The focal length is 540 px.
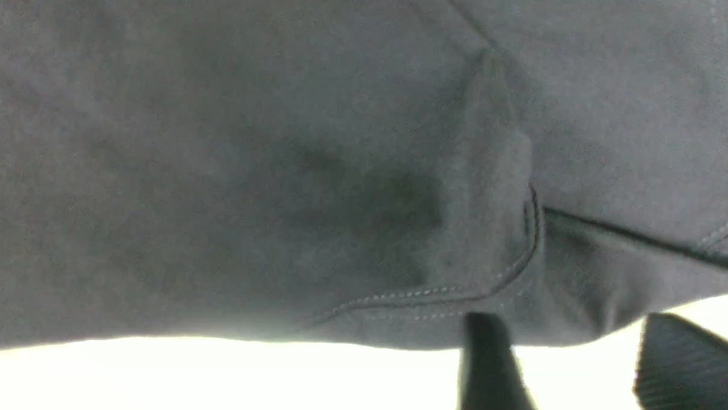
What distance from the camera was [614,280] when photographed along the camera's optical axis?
16.4cm

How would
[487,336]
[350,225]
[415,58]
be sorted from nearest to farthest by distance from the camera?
1. [487,336]
2. [415,58]
3. [350,225]

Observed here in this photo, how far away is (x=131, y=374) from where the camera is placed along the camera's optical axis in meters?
0.173

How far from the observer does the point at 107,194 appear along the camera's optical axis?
0.146 meters

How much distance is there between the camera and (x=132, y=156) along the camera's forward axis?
14.0cm

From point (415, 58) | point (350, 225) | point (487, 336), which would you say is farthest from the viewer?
point (350, 225)

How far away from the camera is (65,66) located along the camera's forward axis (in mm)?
126

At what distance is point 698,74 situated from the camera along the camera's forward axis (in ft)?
0.463

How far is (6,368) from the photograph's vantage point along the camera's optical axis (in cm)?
16.7

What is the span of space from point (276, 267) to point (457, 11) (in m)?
0.084

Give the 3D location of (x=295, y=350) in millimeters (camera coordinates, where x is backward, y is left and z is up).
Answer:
(-174, 22, -47)

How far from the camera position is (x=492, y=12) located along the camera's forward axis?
129 millimetres

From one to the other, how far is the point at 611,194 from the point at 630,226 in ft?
0.044

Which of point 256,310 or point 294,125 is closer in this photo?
point 294,125

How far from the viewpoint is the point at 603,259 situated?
6.41 inches

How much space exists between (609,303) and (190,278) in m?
0.126

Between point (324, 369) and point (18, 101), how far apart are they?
0.378 ft

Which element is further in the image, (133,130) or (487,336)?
(133,130)

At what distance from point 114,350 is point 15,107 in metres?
0.077

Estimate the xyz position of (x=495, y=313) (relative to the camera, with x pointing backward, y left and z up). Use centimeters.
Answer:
(-16.3, -4.0, -3.3)

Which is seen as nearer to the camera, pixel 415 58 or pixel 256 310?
pixel 415 58

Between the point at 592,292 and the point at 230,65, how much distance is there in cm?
12.2

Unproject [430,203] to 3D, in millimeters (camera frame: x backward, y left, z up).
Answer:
(-152, -19, 0)
